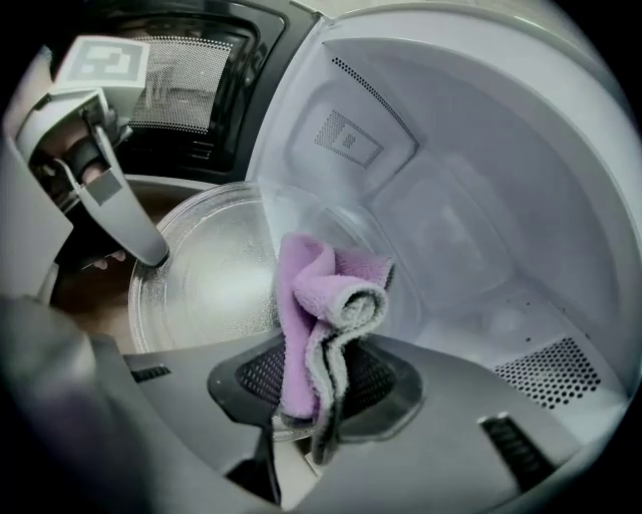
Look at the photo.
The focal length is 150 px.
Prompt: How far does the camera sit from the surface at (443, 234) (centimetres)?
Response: ~23.2 cm

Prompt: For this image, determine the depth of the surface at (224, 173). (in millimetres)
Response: ~170 mm

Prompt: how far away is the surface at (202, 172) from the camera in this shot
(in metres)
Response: ~0.157 m

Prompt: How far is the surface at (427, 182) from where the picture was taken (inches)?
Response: ~9.5 in

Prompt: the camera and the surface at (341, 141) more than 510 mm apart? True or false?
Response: False

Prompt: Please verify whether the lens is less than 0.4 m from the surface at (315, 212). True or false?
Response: True

